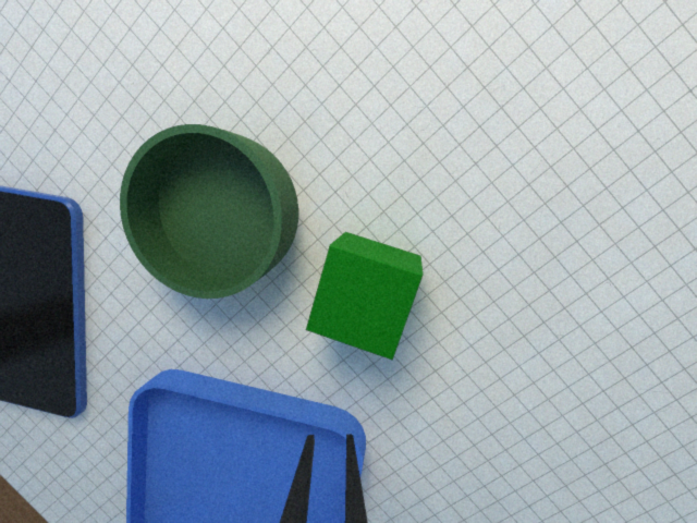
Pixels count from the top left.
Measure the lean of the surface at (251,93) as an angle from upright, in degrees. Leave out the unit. 90
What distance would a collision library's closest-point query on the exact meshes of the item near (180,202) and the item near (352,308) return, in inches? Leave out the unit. 1.0
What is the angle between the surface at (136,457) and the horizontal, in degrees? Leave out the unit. 88
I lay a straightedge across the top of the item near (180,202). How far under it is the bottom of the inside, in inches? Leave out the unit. 0.9
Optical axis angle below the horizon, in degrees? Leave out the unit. 75
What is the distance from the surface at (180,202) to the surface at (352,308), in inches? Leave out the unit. 4.5
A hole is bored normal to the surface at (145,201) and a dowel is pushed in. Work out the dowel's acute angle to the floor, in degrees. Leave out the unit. 1
